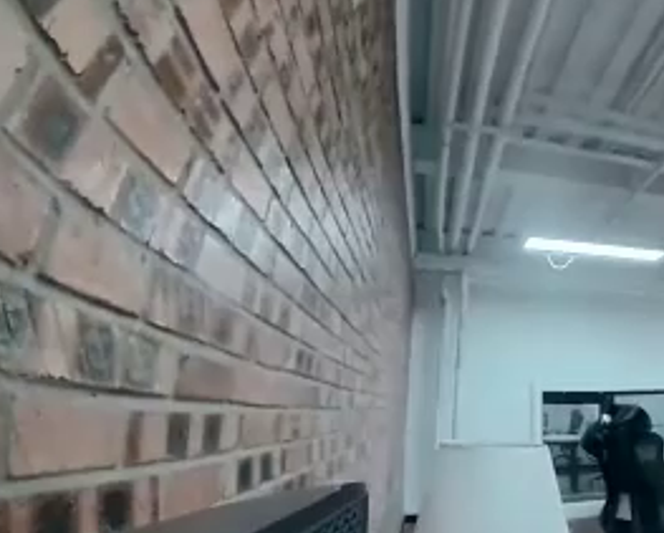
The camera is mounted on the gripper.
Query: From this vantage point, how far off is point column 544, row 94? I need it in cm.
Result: About 191.2 cm.
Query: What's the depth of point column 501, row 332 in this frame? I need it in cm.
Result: Around 349.4 cm.
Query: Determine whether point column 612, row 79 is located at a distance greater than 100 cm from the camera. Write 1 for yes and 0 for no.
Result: 1
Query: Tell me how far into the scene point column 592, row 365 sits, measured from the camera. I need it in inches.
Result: The depth is 121.2 in.
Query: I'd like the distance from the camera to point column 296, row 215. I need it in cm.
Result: It's roughly 71.3 cm from the lens.
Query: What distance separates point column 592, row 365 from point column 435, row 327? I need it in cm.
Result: About 166.6 cm, straight-line.
